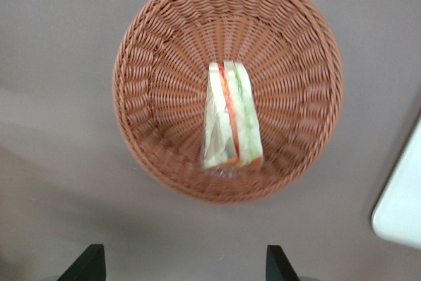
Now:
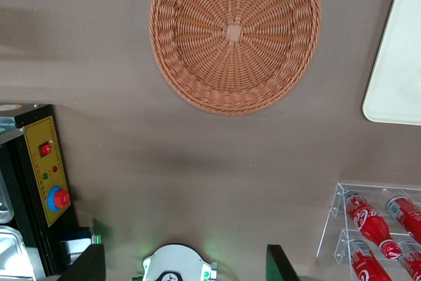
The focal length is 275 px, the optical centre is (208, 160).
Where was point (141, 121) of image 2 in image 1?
[91, 180]
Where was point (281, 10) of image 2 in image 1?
[290, 83]
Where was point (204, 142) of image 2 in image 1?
[167, 221]
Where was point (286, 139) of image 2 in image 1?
[271, 236]
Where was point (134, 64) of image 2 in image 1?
[92, 110]
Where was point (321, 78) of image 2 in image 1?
[327, 173]
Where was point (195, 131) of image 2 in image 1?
[157, 205]
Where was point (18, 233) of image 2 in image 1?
out of view
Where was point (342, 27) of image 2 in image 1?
[362, 117]
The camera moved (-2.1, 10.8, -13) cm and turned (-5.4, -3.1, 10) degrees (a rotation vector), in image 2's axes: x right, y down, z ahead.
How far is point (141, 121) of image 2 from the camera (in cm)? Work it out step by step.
Same point in image 1: (91, 180)
Lens distortion: small
Corrected for the turn = (91, 180) rotated by (5.4, 3.1, -10) degrees = (112, 172)
Parallax in y = 172 − 121 = 51 px
Pixels from centre = 172 − 160 = 12 px
Depth = (focal length × move down − pixels from centre × move ahead) / parallax = (275 × 10.8 − 12 × (-13)) / 51 = (2970 − (-156)) / 51 = 3126 / 51 = 61.3 cm
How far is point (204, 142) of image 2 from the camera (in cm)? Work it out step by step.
Same point in image 1: (167, 221)
Lens distortion: small
Corrected for the turn = (167, 221) rotated by (5.4, 3.1, -10) degrees = (191, 199)
Parallax in y = 199 − 142 = 57 px
Pixels from centre = 199 − 160 = 39 px
Depth = (focal length × move down − pixels from centre × move ahead) / parallax = (275 × 10.8 − 39 × (-13)) / 57 = (2970 − (-507)) / 57 = 3477 / 57 = 61.0 cm
